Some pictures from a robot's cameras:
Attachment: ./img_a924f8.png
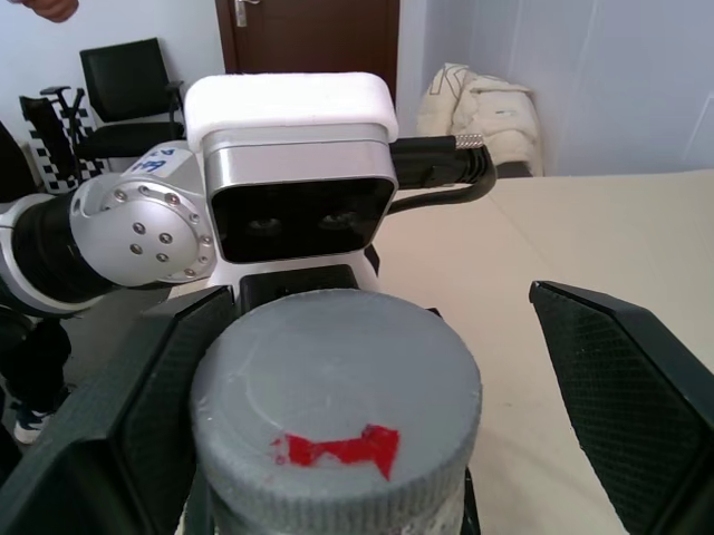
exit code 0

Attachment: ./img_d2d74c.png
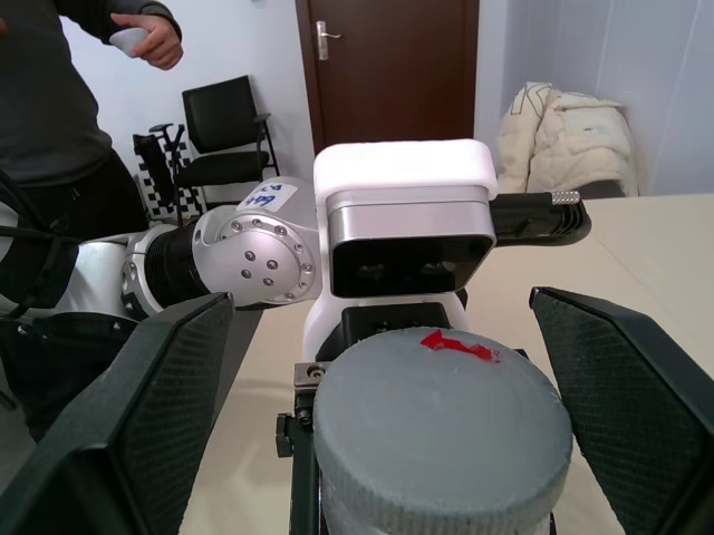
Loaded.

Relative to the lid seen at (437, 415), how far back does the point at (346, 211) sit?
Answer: It's 2.5 cm deeper.
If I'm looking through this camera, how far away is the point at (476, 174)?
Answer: 10.3 cm, roughly.
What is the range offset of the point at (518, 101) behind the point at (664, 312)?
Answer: 85.0 cm behind.
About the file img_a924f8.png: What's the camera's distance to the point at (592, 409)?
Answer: That's 7.7 cm.
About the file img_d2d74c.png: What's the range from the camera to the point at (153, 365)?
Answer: Somewhere near 6.4 cm.
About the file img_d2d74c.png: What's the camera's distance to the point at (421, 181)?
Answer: Its depth is about 10.2 cm.
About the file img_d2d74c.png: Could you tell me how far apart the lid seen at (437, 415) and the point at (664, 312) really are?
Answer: Roughly 43.5 cm in a straight line.
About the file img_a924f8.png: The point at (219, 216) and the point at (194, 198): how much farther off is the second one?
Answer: Looks like 9.6 cm.
